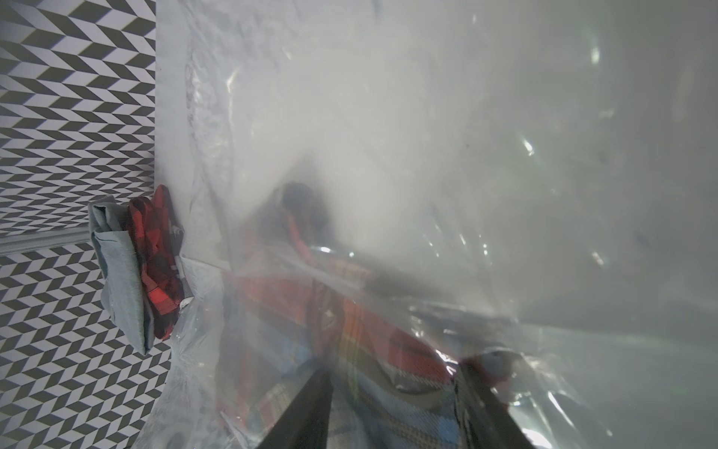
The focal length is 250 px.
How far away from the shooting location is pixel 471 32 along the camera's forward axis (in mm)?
75

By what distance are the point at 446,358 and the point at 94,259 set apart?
35.76 inches

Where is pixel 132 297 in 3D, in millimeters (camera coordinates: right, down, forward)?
(-349, 98, 378)

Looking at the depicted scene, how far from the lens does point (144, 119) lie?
1.268ft

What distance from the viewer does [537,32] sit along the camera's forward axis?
0.217 feet

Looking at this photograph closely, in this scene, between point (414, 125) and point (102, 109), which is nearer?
point (414, 125)

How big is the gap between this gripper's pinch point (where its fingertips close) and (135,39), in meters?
0.408

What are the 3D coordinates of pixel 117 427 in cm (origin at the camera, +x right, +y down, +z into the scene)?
(-61.9, 46.6, 63.0)

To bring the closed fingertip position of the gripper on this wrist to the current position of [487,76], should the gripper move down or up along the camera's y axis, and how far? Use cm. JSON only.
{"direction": "up", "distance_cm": 9.3}

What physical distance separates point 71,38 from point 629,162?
45.8 centimetres

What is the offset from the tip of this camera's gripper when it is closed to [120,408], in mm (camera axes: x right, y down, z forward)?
(-620, 378, 544)

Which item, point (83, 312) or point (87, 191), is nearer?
point (87, 191)

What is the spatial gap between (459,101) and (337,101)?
2.19 inches

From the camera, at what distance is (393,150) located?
0.102m

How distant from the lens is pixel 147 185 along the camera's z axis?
0.532m

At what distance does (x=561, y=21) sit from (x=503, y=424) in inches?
3.74

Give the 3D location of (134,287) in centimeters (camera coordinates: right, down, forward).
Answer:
(-34.0, 8.2, 37.2)

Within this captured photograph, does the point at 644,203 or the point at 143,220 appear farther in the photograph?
the point at 143,220

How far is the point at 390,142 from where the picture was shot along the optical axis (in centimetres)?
10.2

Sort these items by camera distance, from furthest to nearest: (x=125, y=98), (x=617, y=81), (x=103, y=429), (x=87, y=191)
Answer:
(x=103, y=429)
(x=87, y=191)
(x=125, y=98)
(x=617, y=81)

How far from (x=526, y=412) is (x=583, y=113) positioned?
0.293 feet

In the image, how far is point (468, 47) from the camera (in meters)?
0.077

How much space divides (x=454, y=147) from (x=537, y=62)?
0.096 ft

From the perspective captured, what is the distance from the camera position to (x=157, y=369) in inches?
27.32

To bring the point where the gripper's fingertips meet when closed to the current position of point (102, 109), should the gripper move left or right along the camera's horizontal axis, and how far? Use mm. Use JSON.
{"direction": "left", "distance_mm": 361}

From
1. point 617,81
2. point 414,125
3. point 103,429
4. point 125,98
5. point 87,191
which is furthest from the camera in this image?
point 103,429

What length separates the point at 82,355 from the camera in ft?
1.985
